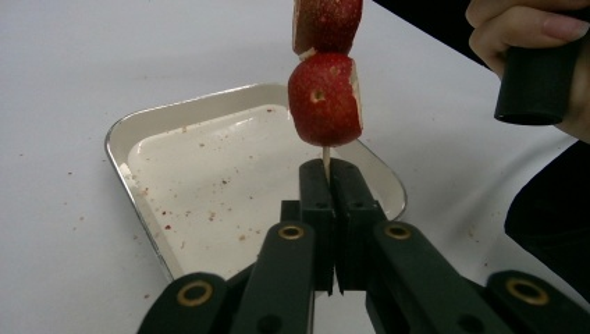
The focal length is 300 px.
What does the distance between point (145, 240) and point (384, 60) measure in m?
0.338

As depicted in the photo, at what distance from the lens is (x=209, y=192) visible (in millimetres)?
183

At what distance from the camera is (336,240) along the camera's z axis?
8.2cm

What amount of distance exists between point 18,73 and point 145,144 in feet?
0.411

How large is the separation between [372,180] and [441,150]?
0.096 metres

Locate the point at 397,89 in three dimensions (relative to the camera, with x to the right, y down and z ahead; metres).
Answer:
(0.114, -0.084, 0.331)

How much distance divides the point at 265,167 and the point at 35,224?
12.8cm

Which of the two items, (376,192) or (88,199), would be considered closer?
(88,199)

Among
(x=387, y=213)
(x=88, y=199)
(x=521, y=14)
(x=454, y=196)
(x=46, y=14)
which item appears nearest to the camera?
(x=521, y=14)

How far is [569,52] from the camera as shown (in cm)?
12.4

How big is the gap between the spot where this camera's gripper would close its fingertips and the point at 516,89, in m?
0.097

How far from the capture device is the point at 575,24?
0.117 meters

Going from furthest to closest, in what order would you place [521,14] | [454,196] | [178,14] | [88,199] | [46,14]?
[178,14] > [46,14] > [454,196] > [88,199] > [521,14]

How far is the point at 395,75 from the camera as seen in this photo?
1.162ft

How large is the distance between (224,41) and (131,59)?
100mm

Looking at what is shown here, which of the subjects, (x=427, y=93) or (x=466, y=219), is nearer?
(x=466, y=219)

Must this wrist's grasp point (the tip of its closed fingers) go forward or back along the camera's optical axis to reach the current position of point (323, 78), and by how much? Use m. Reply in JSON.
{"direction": "back", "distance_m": 0.029}

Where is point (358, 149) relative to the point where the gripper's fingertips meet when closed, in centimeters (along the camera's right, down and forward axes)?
(3.6, -1.9, 10.7)

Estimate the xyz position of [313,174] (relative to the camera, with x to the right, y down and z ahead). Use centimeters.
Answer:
(0.6, 0.3, 9.5)

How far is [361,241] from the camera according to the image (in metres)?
0.075

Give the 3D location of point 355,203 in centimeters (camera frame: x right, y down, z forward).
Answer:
(1.6, 1.0, 7.8)

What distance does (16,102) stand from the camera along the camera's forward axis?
206 mm

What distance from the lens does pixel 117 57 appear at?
0.265 metres

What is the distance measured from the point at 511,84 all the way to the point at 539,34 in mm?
21

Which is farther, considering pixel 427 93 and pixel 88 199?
pixel 427 93

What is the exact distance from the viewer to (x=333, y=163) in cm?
10.1

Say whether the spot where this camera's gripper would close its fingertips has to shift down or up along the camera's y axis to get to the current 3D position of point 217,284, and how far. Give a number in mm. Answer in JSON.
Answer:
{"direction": "down", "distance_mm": 16}
